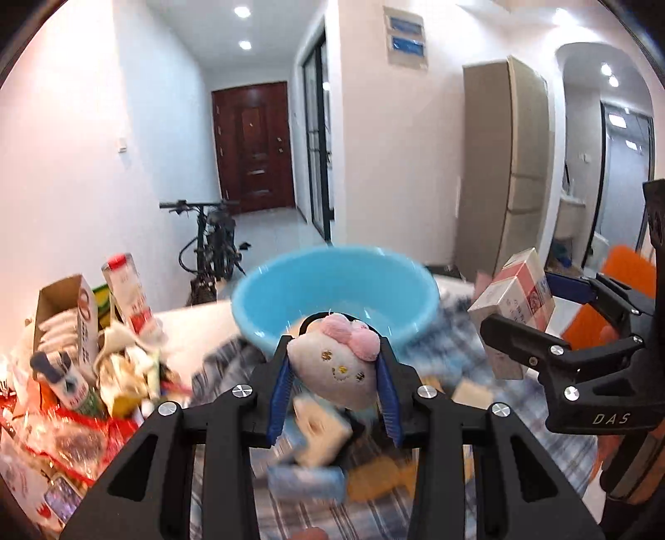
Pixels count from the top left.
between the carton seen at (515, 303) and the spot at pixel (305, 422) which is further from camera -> The spot at pixel (305, 422).
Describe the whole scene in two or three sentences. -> A black gripper holds a small white plush toy with a pink bow in front of a light blue basin, on a table with a checked cloth and a clutter of boxes and packets. Another black gripper on the right holds a white and red box. Behind the table are a folded bicycle or scooter, a dark red-brown door and a tall grey fridge.
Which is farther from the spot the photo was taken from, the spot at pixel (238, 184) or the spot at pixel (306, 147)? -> The spot at pixel (238, 184).
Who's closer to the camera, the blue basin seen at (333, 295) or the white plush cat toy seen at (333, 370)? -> The white plush cat toy.
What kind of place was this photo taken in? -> Inside a home with white walls
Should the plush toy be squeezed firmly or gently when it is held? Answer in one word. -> Gently
